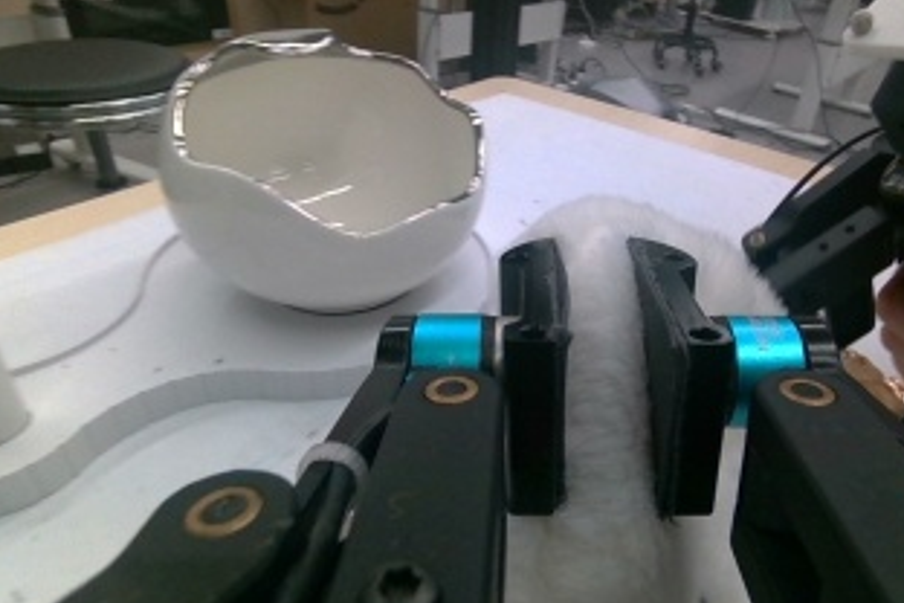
Query: If the toy is the target, which direction of camera turn would worsen the aim, right or left?
A: right
B: left
Result: B
Query: Suppose the toy gets bumped rightward in the photo. Does that move it toward the centre?
A: no
B: yes
Result: A
